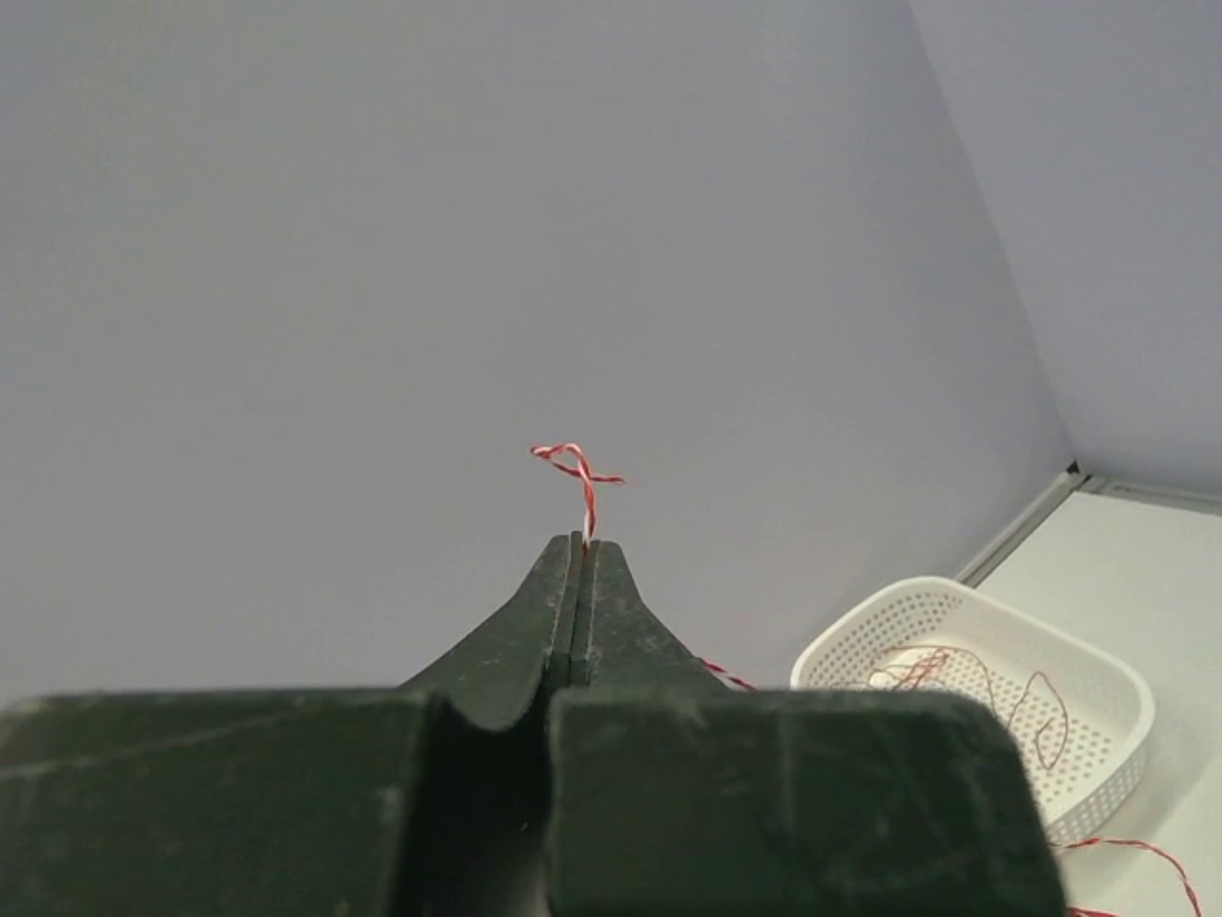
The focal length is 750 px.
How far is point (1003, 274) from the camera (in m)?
0.97
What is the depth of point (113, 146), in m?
0.55
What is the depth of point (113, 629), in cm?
60.5
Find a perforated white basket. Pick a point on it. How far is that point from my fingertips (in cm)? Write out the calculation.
Where the fingertips would meet: at (587, 551), depth ≈ 14.9 cm
Perforated white basket: at (930, 635), depth ≈ 93.1 cm
Ahead = object depth - fingertip depth = 93.1 - 14.9 = 78.2 cm
Right of the fingertips ≈ 39.9 cm
Down from the fingertips ≈ 19.1 cm
Straight-line distance = √(ahead² + right² + down²) = √(78.2² + 39.9² + 19.1²) = 89.8 cm
